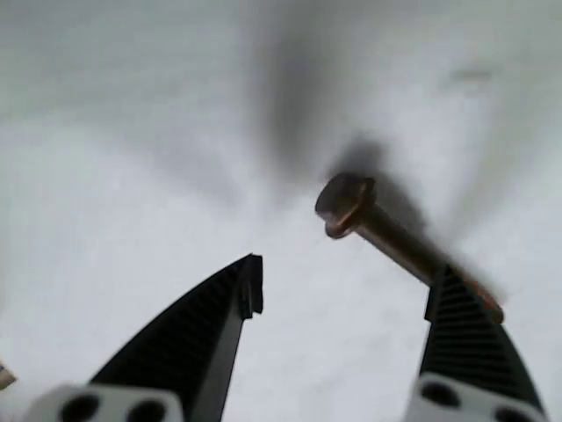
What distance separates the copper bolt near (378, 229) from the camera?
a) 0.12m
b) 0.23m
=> a) 0.12m
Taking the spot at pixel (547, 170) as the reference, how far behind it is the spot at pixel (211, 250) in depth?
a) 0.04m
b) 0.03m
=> a) 0.04m
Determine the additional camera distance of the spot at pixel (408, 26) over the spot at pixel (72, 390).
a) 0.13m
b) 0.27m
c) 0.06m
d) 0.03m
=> d) 0.03m
